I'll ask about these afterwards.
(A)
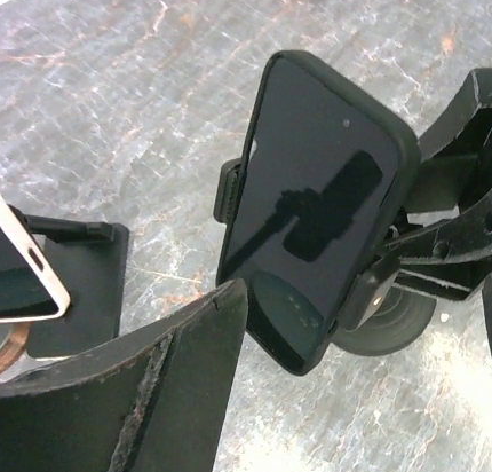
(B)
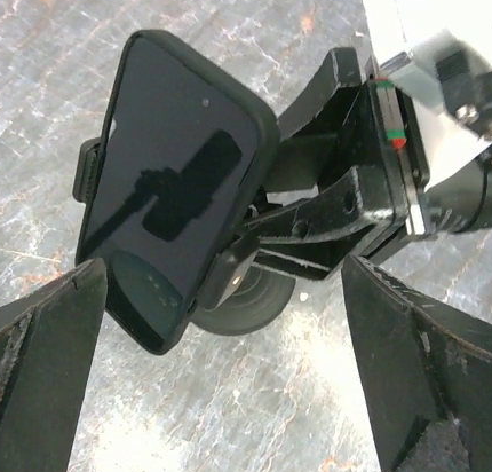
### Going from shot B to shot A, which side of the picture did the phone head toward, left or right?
right

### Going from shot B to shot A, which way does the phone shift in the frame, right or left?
right

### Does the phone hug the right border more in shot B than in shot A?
no

